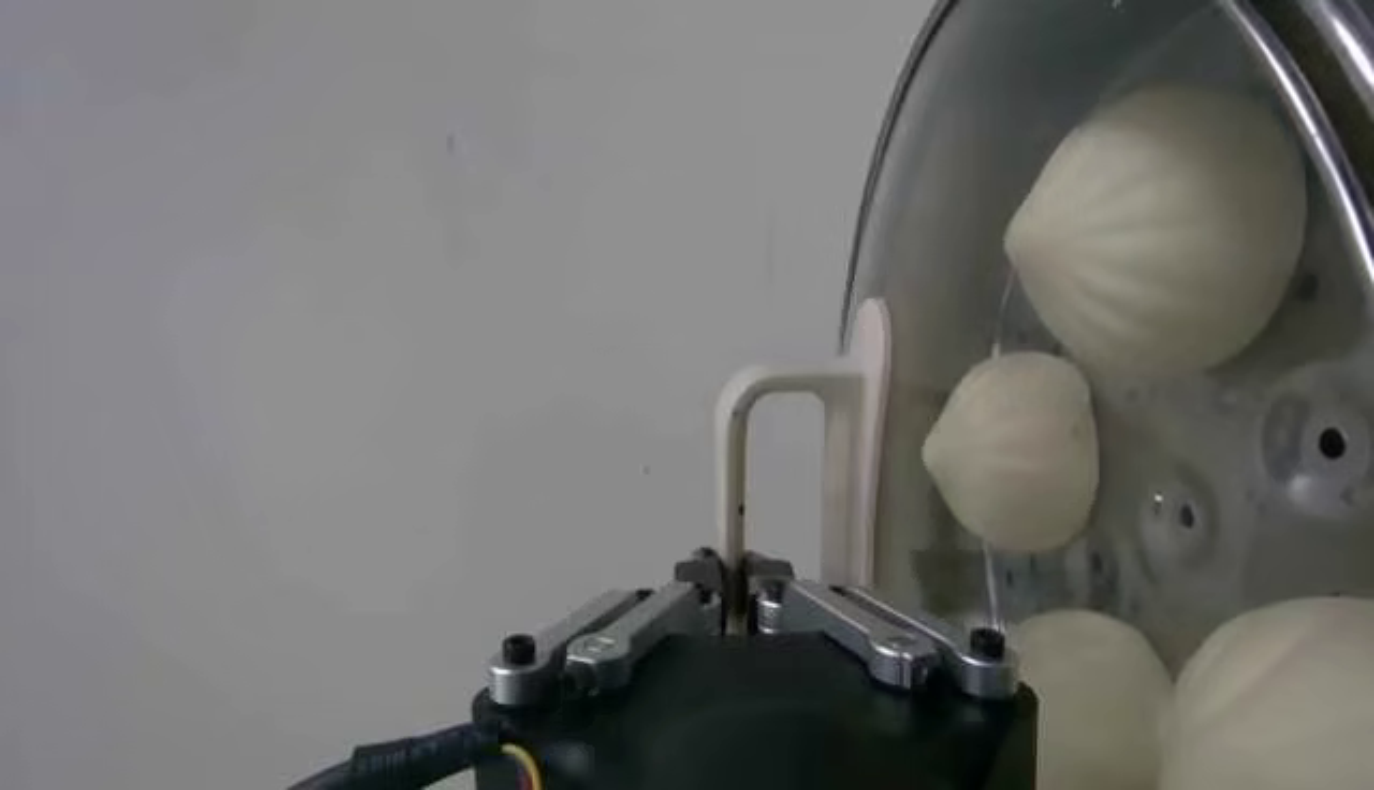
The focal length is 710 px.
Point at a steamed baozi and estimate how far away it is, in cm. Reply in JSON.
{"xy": [1010, 454], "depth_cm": 24.5}
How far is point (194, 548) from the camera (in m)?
0.527
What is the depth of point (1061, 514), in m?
0.245
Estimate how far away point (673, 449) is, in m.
0.512
